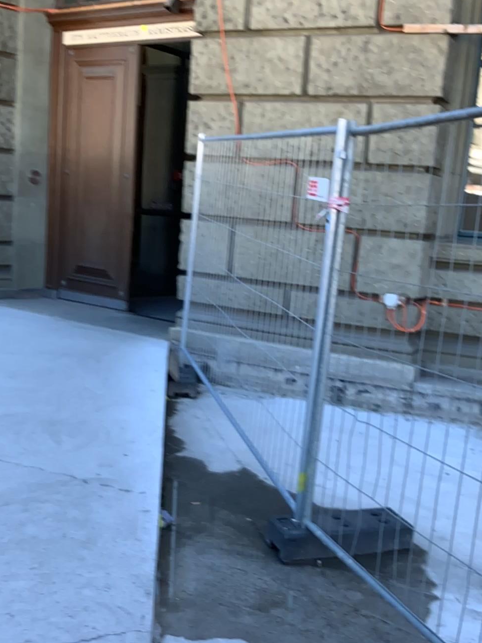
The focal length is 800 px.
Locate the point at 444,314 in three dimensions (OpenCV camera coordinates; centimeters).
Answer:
(71, -2, 275)

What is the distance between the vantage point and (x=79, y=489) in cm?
398

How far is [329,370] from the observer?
3571 millimetres

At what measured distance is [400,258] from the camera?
301cm

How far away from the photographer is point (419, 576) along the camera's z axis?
11.5ft

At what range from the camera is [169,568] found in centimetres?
344

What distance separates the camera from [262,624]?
3034 mm

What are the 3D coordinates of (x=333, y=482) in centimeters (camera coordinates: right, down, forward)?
(53, 93, 457)

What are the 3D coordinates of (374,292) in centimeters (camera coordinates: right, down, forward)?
(53, -12, 318)

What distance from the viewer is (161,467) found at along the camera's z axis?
454 cm

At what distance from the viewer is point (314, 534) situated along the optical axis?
3797 mm

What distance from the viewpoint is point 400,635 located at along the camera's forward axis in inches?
119
